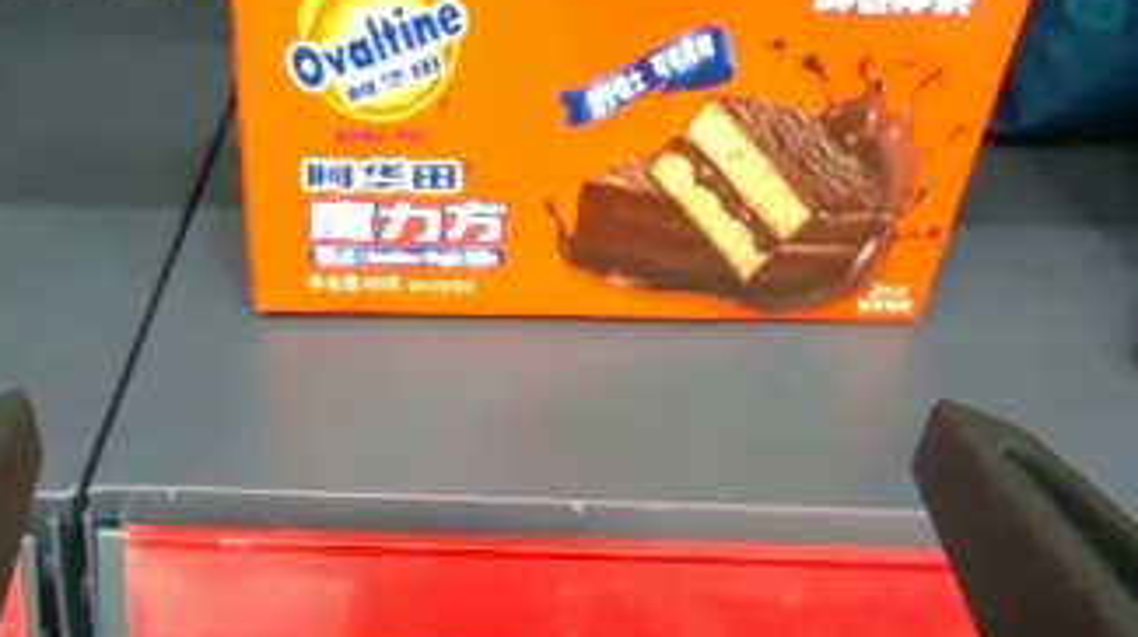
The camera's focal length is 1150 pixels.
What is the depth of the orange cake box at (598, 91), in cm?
27.2
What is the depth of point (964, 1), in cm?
25.8
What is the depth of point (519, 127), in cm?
27.0
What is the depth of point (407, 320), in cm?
30.4
